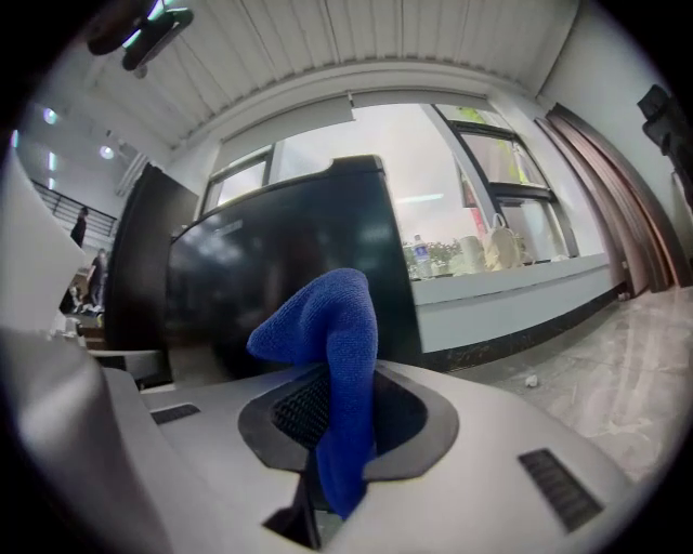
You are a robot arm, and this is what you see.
Query: Compared with point (x=416, y=194), is point (x=390, y=388) farther from the camera? Return a boolean.
Result: false
Query: From the camera's point of view, which is nearer: point (x=345, y=360) or point (x=422, y=229)?
Result: Point (x=345, y=360) is closest.
Query: Point (x=371, y=366) nearer to the lens than point (x=272, y=189)? Return a boolean.
Result: true
Query: How far does the camera sit from point (x=331, y=250) (centimetres)?
Result: Close to 15.9 centimeters.
